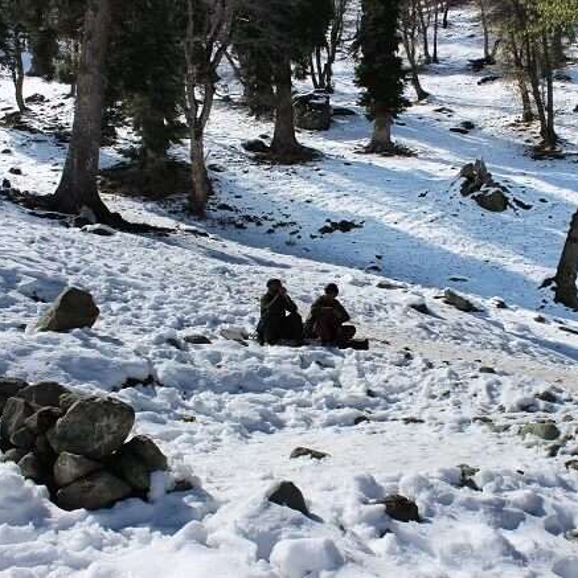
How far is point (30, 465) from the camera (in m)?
4.852
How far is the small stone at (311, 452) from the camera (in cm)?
621.9
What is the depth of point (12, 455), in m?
4.992
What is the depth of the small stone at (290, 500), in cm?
471.3
